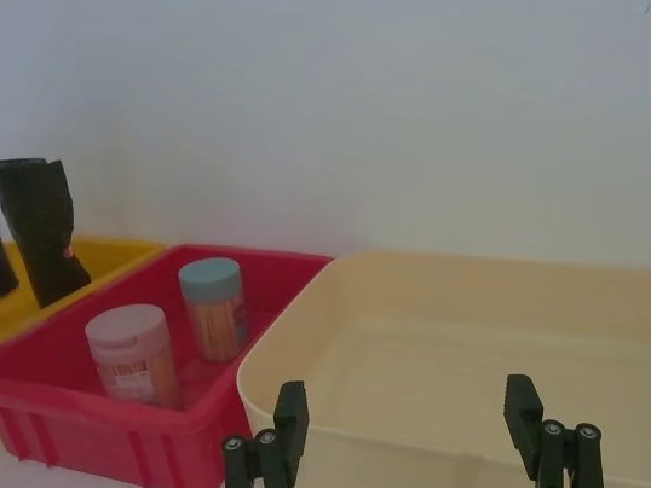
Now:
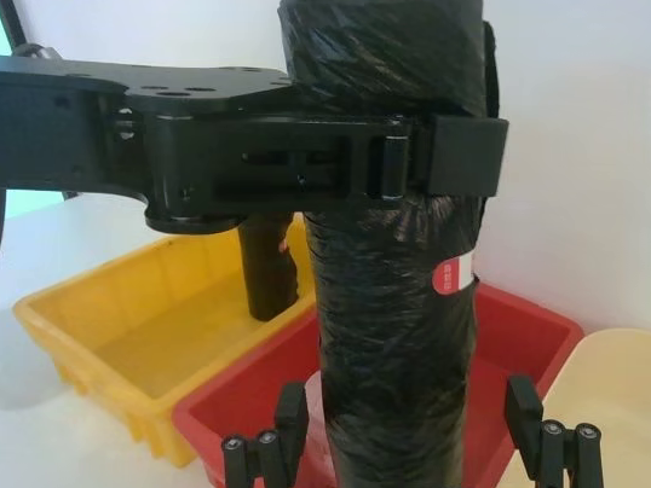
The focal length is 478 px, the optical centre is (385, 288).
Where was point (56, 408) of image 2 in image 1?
out of view
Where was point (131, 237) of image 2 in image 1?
out of view
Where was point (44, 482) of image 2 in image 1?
out of view
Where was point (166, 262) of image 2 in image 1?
out of view
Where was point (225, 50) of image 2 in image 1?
out of view
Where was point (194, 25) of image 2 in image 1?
out of view
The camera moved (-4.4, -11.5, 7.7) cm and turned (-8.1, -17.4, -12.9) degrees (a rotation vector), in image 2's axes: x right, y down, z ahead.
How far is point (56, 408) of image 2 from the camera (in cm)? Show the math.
In image 1: out of view, so can't triangulate
Estimated depth: about 37.2 cm
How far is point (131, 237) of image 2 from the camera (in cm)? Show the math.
In image 1: out of view, so can't triangulate
Estimated depth: about 58.9 cm
